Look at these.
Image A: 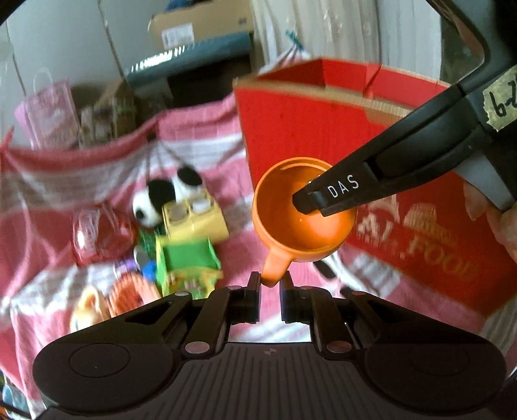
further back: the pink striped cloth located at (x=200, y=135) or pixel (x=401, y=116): the pink striped cloth located at (x=200, y=135)
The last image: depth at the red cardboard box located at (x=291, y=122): 0.311 m
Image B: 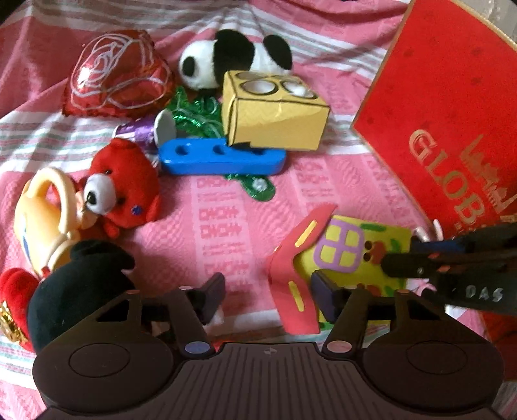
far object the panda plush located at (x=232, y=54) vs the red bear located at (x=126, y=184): the panda plush
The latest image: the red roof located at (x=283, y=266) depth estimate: 0.165 m
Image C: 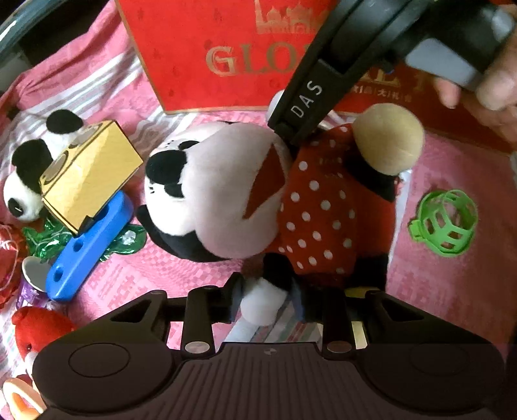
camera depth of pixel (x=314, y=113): 0.085 m
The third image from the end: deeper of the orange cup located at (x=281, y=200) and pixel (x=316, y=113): pixel (x=316, y=113)
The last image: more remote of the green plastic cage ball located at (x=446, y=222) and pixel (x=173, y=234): the green plastic cage ball located at (x=446, y=222)
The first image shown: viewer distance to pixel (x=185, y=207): 0.414 m
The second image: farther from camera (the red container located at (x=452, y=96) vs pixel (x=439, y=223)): pixel (x=439, y=223)
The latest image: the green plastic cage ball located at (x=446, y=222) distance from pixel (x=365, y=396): 0.176 m
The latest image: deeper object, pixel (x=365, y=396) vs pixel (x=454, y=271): pixel (x=454, y=271)
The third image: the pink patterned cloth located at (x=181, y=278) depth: 0.185 m
